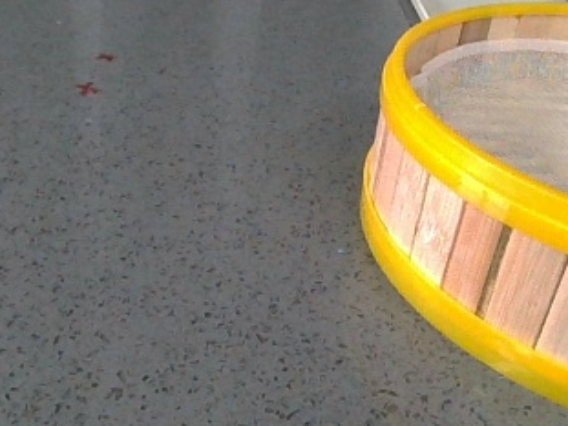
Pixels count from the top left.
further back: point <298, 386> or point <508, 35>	point <508, 35>
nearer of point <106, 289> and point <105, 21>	point <106, 289>
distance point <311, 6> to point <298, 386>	40 centimetres
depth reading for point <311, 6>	57 centimetres
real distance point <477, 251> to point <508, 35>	18 centimetres
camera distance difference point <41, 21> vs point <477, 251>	25 centimetres
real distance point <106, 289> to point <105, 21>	30 centimetres
